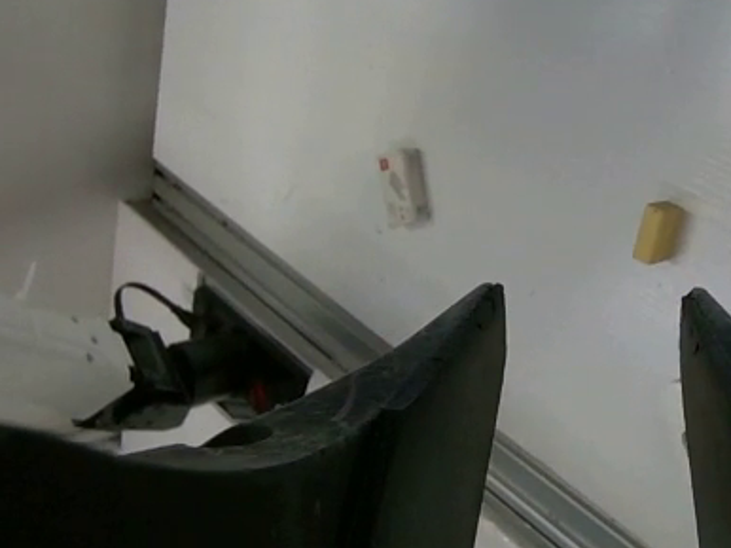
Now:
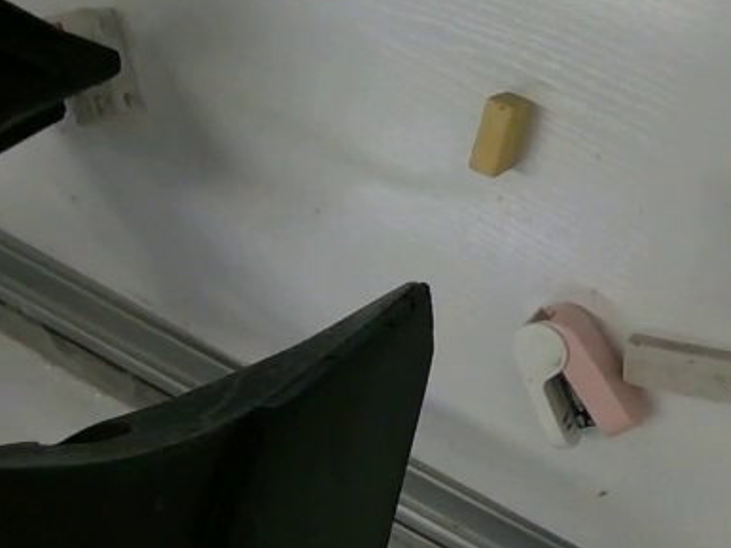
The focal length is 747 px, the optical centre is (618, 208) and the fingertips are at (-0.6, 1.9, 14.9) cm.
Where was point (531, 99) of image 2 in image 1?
[681, 206]
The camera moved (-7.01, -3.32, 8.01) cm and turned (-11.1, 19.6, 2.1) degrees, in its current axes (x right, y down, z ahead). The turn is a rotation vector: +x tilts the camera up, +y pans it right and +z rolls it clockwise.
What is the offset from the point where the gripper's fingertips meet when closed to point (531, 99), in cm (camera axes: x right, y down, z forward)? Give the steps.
Same point in image 1: (681, 206)
Lens distortion: small
Without the rotation = (681, 206) rotated by (11.1, -19.6, -2.1) degrees = (416, 58)
Parallax in x = 416 - 531 = -115 px
Pixels from centre = 416 - 618 = -202 px
Depth = (focal length × move right - pixels from centre × move ahead) / parallax = (747 × (-7.01) - (-202) × 8.01) / (-115) = (-5236.47 - (-1618.02)) / (-115) = -3618.45 / (-115) = 31.5 cm
Right of the camera = (x - centre x) × depth / focal length = (531 - 618) × 31.5 / 747 = -3.7 cm
Down from the camera = (y - centre y) × depth / focal length = (99 - 208) × 31.5 / 747 = -4.6 cm
Offset = (right, down, depth) - fingertips = (-3.7, -4.6, 31.5) - (-0.6, 1.9, 14.9) = (-3.1, -6.5, 16.6) cm
Would the fingertips close on that exact spot? no
